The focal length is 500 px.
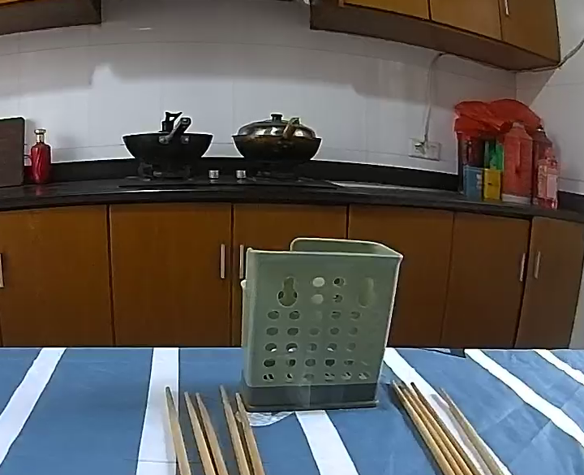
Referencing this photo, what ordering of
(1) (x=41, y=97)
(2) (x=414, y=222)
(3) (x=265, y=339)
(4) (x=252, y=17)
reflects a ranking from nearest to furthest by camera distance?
(3) (x=265, y=339)
(2) (x=414, y=222)
(1) (x=41, y=97)
(4) (x=252, y=17)

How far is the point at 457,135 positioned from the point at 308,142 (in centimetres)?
90.9

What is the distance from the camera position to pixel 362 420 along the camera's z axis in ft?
1.355

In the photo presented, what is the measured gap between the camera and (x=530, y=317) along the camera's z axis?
6.242 ft

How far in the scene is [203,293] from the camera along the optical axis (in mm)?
1542

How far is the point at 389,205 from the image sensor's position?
5.457ft

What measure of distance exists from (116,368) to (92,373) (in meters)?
0.026

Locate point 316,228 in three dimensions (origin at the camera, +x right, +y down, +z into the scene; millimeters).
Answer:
(80, -30, 1608)

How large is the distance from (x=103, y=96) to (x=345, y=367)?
71.46 inches

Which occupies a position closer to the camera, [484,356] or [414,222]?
[484,356]

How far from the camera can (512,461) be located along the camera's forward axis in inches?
14.04

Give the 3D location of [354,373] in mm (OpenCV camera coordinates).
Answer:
(58, 119, 435)

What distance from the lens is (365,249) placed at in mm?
467

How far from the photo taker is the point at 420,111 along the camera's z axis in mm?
2267

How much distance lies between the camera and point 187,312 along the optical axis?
1534 millimetres

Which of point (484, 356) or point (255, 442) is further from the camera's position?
point (484, 356)

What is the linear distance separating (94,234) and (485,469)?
1.330 meters

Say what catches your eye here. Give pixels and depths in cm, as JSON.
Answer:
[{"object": "pale green holder", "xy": [315, 325], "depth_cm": 41.6}]
